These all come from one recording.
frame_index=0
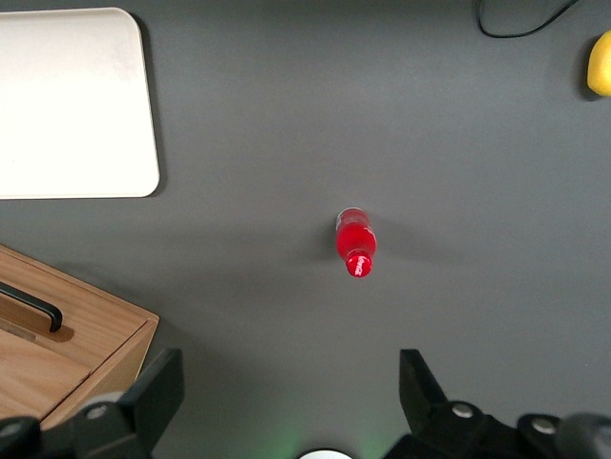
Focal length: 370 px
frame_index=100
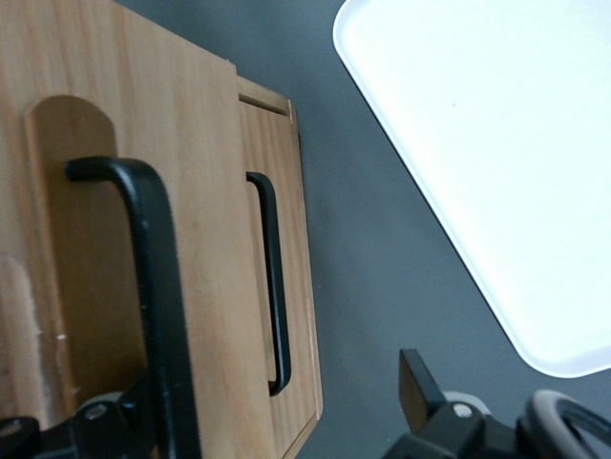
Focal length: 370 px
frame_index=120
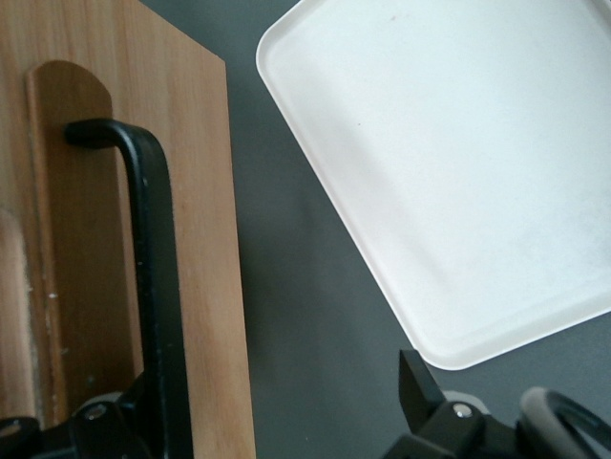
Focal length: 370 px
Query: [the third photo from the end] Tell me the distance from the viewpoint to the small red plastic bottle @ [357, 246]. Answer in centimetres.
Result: 43
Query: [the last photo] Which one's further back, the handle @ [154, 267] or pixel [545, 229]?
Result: pixel [545, 229]
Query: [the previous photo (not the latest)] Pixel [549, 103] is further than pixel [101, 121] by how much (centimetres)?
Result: 15
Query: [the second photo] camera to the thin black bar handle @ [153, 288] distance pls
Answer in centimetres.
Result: 11
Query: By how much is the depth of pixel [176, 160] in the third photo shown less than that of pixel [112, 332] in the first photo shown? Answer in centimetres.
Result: 37
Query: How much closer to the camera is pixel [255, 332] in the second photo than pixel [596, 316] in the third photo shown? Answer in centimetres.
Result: 8
